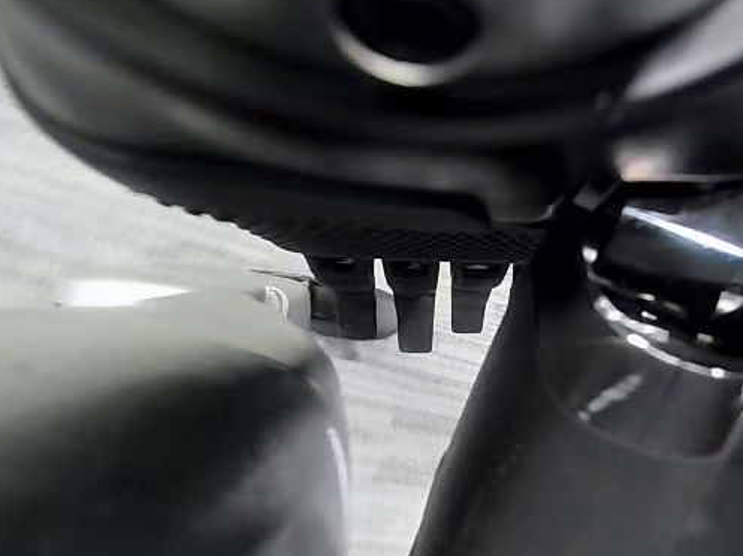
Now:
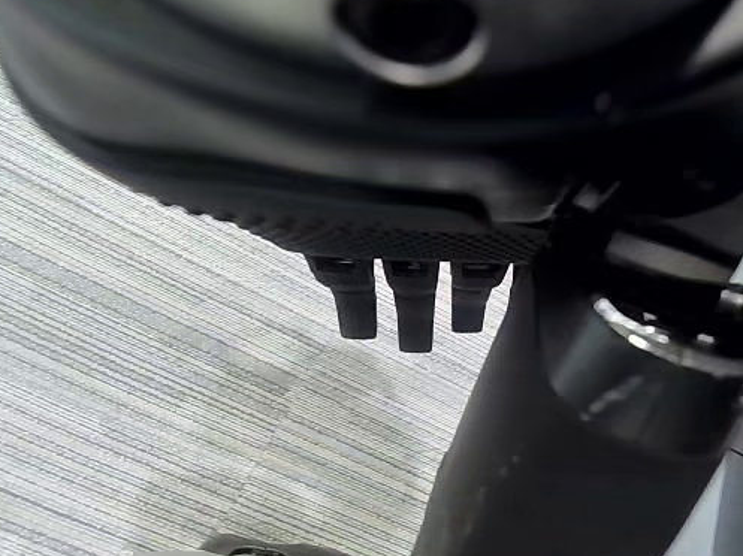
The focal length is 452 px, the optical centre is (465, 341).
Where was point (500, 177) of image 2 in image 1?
on the gripper
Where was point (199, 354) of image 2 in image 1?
hidden
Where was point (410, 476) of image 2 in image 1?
hidden
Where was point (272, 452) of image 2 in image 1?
hidden
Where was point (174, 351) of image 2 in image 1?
hidden
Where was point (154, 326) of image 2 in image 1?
hidden
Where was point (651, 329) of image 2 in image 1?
on the gripper
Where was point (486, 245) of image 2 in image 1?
on the gripper
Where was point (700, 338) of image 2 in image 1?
on the gripper
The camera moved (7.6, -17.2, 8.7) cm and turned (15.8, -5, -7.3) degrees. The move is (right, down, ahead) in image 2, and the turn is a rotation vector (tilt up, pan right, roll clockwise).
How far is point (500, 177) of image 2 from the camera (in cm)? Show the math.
Same point in image 1: it moves with the camera, so can't triangulate
Estimated depth ≈ 5.6 cm
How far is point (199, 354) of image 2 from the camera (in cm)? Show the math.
Same point in image 1: hidden, so can't triangulate
Estimated depth ≈ 55.8 cm
